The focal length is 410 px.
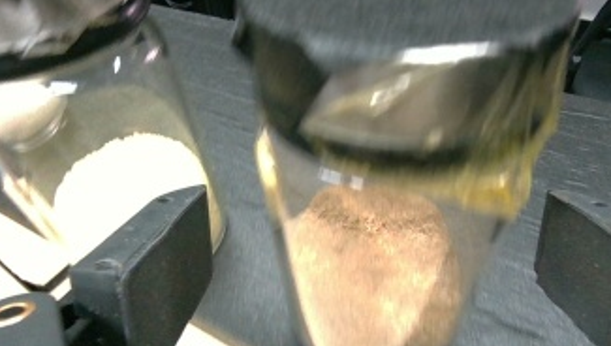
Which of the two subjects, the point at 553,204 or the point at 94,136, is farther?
the point at 94,136

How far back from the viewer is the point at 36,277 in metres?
0.430

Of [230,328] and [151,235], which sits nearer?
[151,235]

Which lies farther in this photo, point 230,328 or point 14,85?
point 230,328

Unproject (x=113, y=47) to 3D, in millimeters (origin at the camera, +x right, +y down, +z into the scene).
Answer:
(-45, -30, 101)

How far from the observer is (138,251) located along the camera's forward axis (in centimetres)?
6.9

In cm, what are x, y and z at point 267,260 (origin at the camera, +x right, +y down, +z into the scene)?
(-1.4, 3.3, 15.7)

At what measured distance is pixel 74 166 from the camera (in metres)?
0.114

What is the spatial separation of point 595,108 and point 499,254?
0.120m

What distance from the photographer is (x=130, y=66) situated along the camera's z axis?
107 mm

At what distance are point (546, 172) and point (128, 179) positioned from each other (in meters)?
0.169

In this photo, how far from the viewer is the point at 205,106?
0.779ft

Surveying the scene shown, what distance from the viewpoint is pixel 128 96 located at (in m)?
0.110

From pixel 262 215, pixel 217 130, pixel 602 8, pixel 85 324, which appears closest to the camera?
pixel 85 324

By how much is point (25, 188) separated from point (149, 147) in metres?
0.035

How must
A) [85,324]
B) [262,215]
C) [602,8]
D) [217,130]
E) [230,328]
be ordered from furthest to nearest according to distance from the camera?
[602,8]
[217,130]
[262,215]
[230,328]
[85,324]

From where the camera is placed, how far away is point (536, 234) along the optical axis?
15.3cm

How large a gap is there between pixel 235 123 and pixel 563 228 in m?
0.173

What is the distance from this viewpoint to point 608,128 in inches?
7.66

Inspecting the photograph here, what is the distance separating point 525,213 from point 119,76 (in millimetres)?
153

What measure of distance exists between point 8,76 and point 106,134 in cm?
2.5

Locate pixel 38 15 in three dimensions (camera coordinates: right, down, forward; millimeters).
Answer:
(-54, -32, 87)

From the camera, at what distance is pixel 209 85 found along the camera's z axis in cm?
25.4
